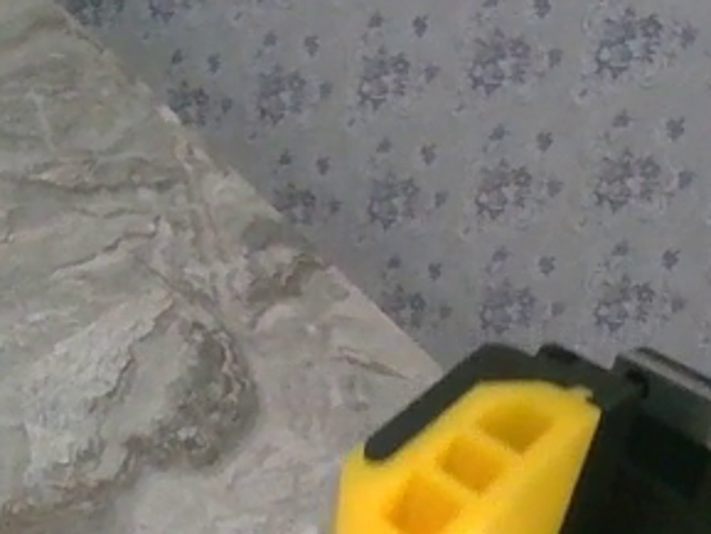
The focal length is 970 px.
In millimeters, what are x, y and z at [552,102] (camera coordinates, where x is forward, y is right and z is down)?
(613, 123, -102)

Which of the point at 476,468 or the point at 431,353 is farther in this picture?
the point at 431,353

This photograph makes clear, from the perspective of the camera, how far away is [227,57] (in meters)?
0.724

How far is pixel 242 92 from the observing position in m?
0.725

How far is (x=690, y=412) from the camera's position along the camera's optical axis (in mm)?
151

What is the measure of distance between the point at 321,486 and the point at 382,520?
39.6cm

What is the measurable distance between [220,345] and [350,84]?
0.726 feet

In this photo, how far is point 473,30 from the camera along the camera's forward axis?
2.055 ft

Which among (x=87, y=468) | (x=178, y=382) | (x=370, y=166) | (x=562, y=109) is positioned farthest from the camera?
(x=370, y=166)

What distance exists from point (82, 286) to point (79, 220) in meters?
0.052

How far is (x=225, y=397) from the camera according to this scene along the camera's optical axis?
53.1cm

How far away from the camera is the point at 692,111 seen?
57.2cm

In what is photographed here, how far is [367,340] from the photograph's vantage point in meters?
0.641

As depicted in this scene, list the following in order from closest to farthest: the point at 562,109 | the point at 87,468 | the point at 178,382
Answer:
the point at 87,468
the point at 178,382
the point at 562,109

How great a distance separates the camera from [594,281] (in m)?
0.627

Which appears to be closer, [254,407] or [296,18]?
[254,407]

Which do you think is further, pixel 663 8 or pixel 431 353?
pixel 431 353

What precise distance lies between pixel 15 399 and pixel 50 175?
169 millimetres

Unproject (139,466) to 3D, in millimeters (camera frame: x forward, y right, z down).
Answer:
(467, -105, 97)

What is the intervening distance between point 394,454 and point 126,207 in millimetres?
477

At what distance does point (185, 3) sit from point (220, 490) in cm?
39.4

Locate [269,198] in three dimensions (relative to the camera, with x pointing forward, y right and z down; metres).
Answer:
(0.736, -0.064, -0.050)

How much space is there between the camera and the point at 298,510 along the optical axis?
1.647 feet
